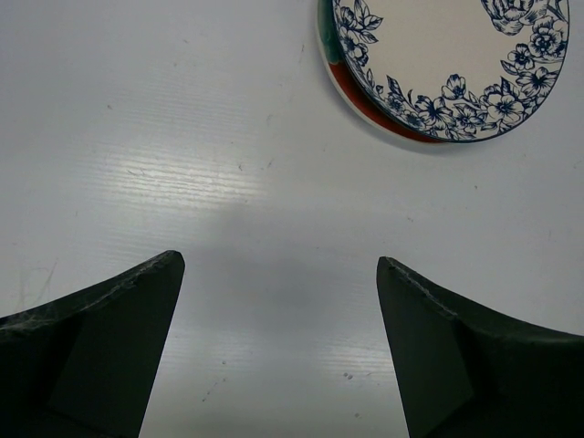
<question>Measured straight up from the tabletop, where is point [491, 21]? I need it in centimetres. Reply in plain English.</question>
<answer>Relative to the tabletop, the height of point [491, 21] is 3.2 centimetres.</answer>
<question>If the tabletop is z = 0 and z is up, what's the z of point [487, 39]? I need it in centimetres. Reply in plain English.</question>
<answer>Point [487, 39] is 3.2 centimetres above the tabletop.</answer>
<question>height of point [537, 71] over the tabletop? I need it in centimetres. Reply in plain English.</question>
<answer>Measured up from the tabletop, point [537, 71] is at 4.0 centimetres.</answer>
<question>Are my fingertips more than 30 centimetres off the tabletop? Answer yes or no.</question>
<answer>No</answer>
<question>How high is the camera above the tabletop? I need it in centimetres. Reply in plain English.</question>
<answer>The lens's height over the tabletop is 31.6 centimetres.</answer>
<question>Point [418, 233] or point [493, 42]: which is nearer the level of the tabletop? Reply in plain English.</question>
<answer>The one that's lower is point [418, 233].</answer>
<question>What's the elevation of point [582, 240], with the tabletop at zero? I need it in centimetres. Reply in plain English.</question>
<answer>Relative to the tabletop, the height of point [582, 240] is 0.0 centimetres.</answer>
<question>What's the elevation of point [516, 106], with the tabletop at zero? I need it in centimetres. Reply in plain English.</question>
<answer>Relative to the tabletop, the height of point [516, 106] is 4.2 centimetres.</answer>
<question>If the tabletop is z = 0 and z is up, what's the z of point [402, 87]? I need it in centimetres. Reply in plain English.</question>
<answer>Point [402, 87] is 3.5 centimetres above the tabletop.</answer>
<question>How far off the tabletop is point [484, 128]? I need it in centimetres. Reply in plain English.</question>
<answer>Relative to the tabletop, the height of point [484, 128] is 4.4 centimetres.</answer>
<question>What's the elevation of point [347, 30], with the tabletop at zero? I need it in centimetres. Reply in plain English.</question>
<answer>Measured up from the tabletop, point [347, 30] is at 4.1 centimetres.</answer>
